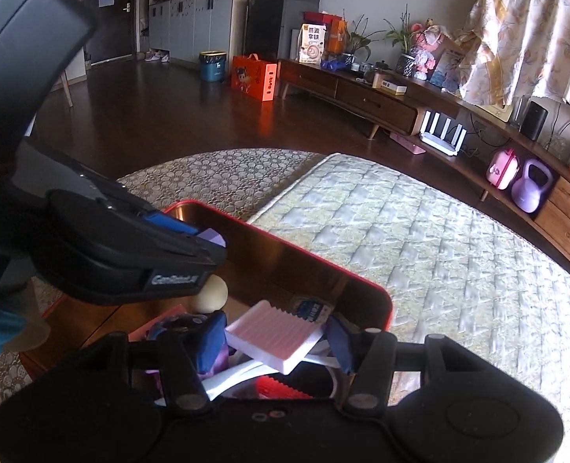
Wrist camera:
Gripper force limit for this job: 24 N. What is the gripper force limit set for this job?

24 N

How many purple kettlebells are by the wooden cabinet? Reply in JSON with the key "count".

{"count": 1}

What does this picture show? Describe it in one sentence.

A black gripper holds a pink ribbed object over a brown box of assorted items on a table, with a dark floor and a long wooden cabinet in the background.

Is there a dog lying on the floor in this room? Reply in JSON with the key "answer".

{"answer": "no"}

From where this photo was taken, how far away is the cream ball @ 212,294 (m)? No need to be exact. Use a full sentence.

The cream ball @ 212,294 lies at roughly 0.20 meters from the camera.

